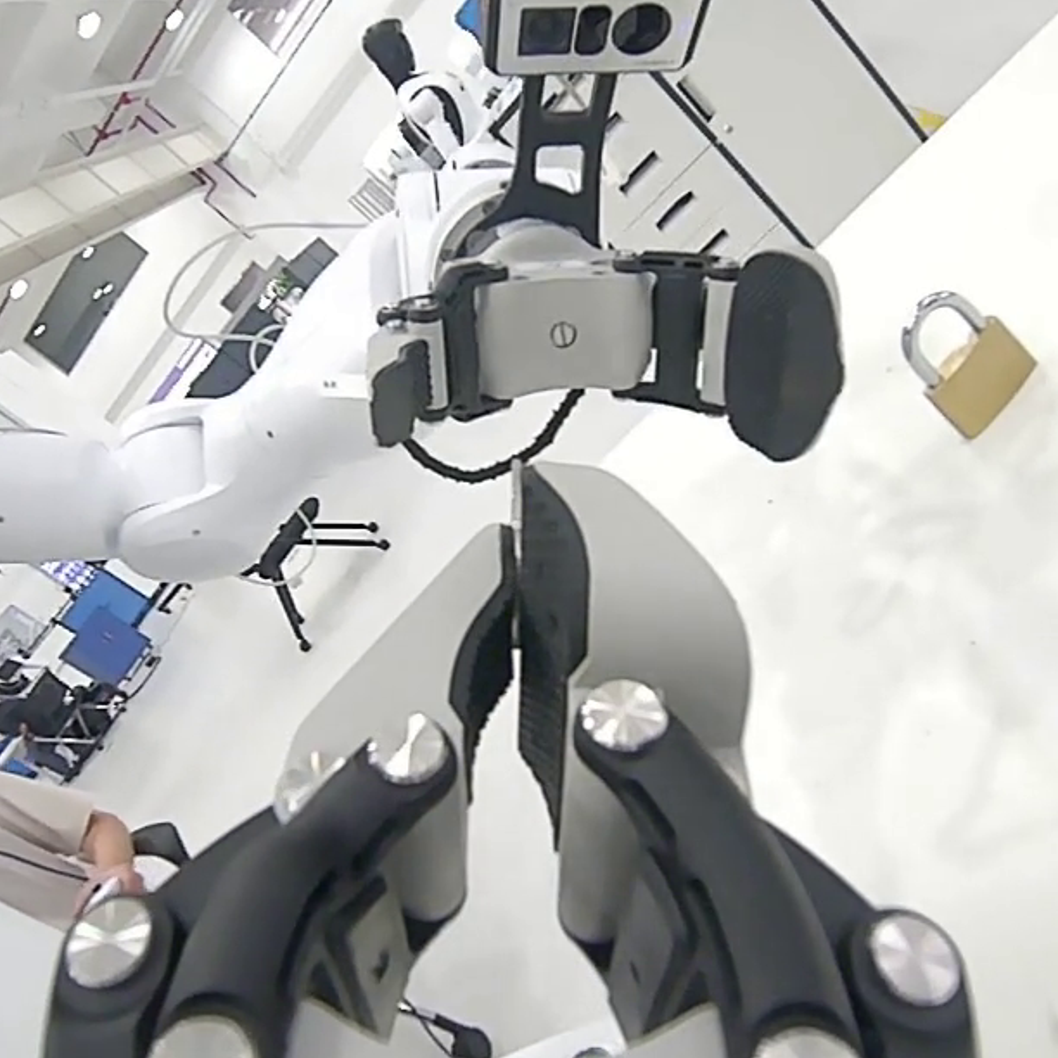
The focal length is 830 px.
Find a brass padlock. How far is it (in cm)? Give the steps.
Pixel: (982, 376)
Edge pixels: (927, 392), (999, 320)
Size in pixels = sqrt((999 - 927)^2 + (392 - 320)^2) = 102 px
Physical size ≈ 4.2 cm
Depth = focal length * physical size / size in pixels = 830 * 4.2 / 102 = 34.2 cm
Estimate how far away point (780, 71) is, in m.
1.784
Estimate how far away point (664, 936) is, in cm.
7.9
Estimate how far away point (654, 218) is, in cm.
190.2
